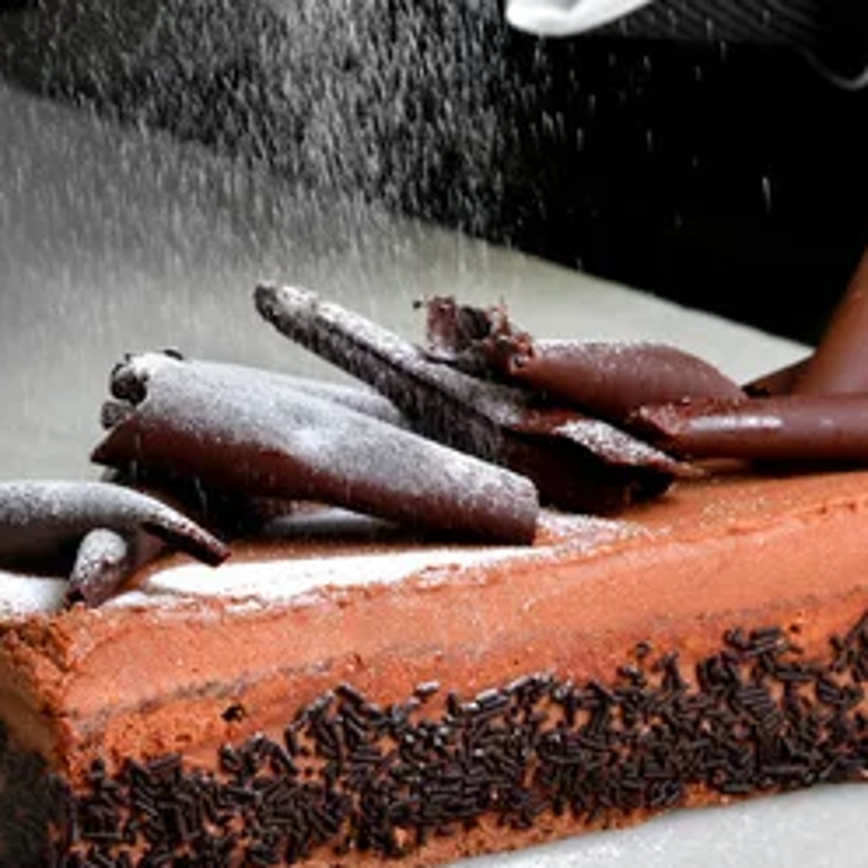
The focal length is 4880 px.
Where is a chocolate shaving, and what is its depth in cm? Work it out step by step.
Location: (302, 449)
Opposite edges: (110, 400), (537, 512)
Span in the image = √((537 − 110)² + (512 − 400)²) = 441 px
Physical span ≈ 8.0 cm
Distance from the camera = focal length × physical span / span in the image = 4880 × 8.0 / 441 = 88.5 cm
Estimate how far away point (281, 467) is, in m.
0.88
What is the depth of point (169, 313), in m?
1.23
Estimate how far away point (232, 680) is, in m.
0.85
